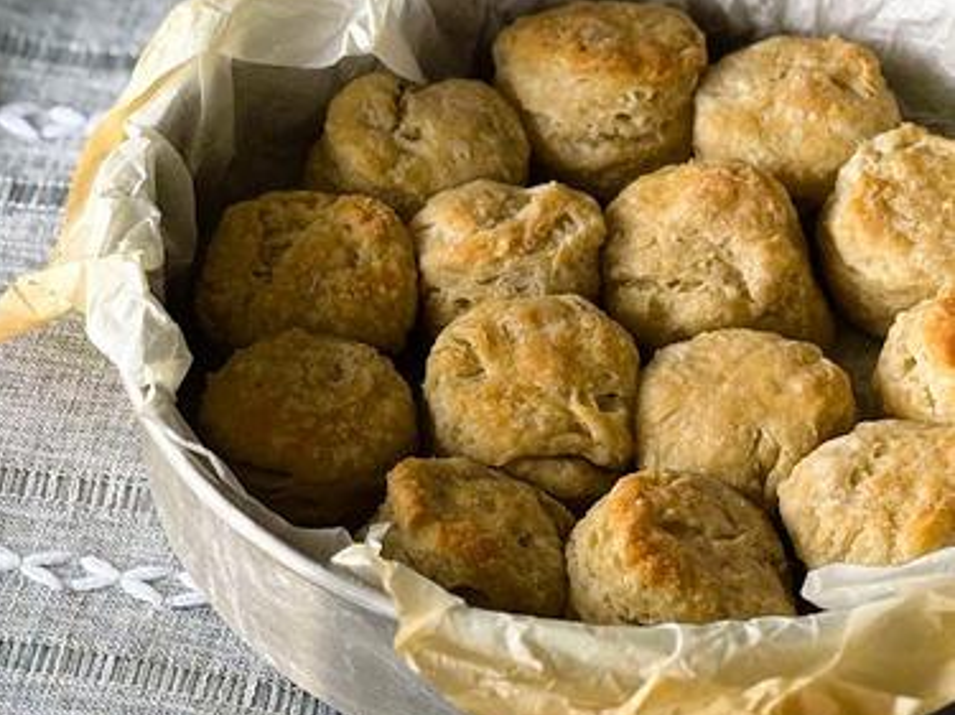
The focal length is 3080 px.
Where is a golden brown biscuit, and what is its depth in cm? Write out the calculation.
Location: (709, 258)
Edge pixels: (607, 227), (818, 288)
Apparent size = √((818 - 607)² + (288 - 227)²) = 220 px
Physical size ≈ 5.6 cm
Depth = focal length × physical size / apparent size = 3080 × 5.6 / 220 = 78.4 cm
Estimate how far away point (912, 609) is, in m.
0.66
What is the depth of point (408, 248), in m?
0.79
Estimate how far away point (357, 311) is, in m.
0.77
